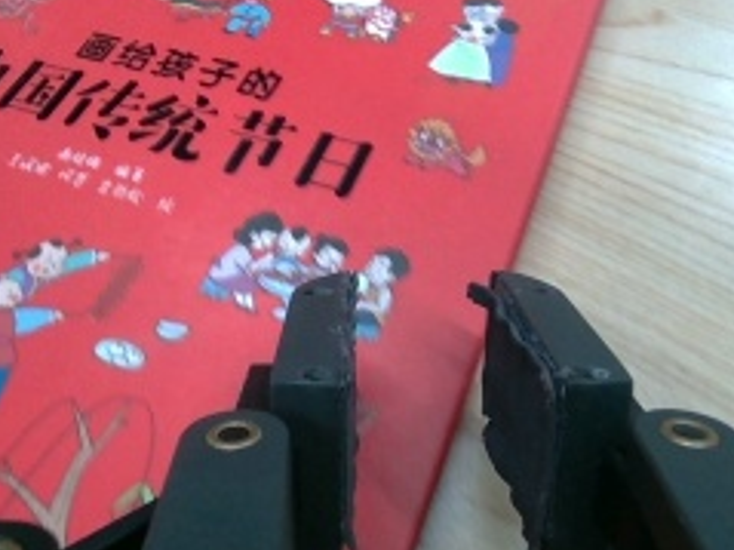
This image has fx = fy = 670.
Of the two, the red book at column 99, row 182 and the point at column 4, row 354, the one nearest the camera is the point at column 4, row 354.
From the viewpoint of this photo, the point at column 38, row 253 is 13.3 cm away.
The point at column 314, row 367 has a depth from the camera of 7.3 cm.
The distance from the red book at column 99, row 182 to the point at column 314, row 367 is 9.1 cm.
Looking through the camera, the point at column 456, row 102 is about 14.6 cm away.
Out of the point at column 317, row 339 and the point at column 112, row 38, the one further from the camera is the point at column 112, row 38.
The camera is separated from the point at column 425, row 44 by 15.6 cm.
